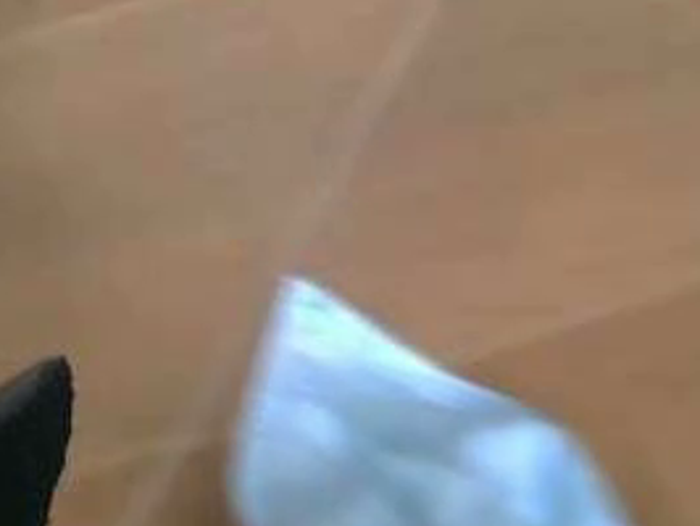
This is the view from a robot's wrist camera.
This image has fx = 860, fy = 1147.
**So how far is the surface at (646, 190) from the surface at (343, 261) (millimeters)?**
99mm

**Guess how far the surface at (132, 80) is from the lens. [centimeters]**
30.8cm

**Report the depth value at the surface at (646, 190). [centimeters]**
27.7cm

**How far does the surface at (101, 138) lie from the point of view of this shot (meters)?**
0.296m

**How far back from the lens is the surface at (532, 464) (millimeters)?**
220mm

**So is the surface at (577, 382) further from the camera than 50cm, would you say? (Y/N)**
N

